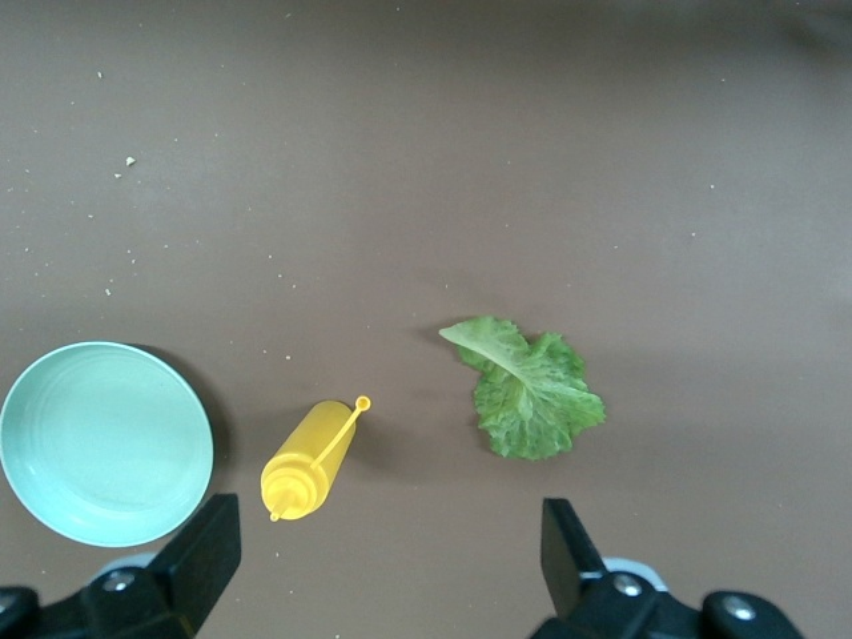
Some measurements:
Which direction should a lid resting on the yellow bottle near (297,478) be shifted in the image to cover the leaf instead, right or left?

Right.

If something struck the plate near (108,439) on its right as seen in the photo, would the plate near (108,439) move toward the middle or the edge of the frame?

The edge.

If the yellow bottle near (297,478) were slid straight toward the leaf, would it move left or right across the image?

Right.

